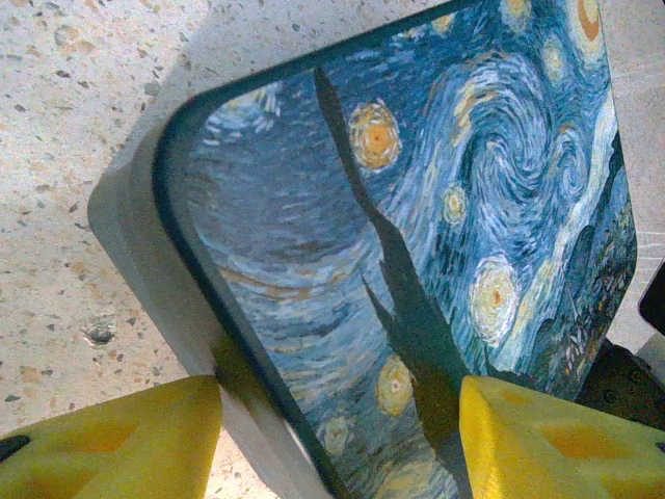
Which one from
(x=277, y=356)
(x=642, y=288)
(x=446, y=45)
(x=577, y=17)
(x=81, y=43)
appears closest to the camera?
(x=277, y=356)

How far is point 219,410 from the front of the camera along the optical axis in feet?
0.309

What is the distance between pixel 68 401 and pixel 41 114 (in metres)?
0.076

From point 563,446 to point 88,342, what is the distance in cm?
11.5

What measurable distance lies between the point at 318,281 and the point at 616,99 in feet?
1.475

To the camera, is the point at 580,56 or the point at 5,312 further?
the point at 580,56

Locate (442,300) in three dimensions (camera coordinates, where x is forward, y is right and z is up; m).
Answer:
(0.088, 0.024, -0.011)

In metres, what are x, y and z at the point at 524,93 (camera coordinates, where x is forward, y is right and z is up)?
(0.109, 0.052, 0.042)

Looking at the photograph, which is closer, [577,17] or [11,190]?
[11,190]

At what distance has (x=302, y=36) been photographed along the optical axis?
0.508ft

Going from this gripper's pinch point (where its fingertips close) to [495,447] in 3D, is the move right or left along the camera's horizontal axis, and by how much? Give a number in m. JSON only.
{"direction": "right", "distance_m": 0.029}

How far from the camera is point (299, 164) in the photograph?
64 millimetres

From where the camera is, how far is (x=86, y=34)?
0.359ft

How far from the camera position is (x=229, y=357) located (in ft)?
0.218

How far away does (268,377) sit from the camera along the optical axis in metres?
0.061

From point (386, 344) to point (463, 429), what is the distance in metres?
0.032

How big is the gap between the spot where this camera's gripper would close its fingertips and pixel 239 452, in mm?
66

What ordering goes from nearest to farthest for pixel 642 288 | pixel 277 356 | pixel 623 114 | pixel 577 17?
1. pixel 277 356
2. pixel 577 17
3. pixel 623 114
4. pixel 642 288

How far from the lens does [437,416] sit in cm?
8.7

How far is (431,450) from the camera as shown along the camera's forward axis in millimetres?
86

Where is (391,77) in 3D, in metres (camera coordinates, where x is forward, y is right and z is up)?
(0.076, 0.011, 0.032)

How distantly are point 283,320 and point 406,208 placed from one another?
0.112 feet

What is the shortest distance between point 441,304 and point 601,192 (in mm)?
102

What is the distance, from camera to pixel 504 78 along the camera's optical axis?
102 millimetres

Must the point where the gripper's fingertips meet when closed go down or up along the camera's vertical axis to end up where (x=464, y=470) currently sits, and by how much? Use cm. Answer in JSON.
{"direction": "down", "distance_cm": 1.8}

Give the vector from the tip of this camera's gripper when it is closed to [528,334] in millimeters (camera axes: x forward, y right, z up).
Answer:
(20, 54, 10)

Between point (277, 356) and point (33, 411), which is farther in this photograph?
point (33, 411)
